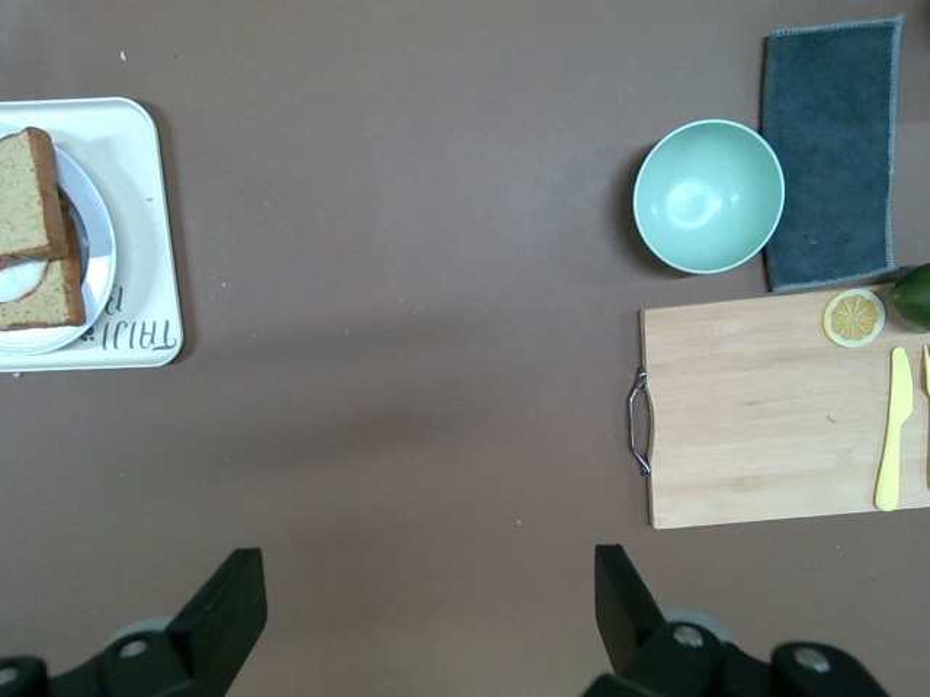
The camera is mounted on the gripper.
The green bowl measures 5.1 inches across.
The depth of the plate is 22.1 inches.
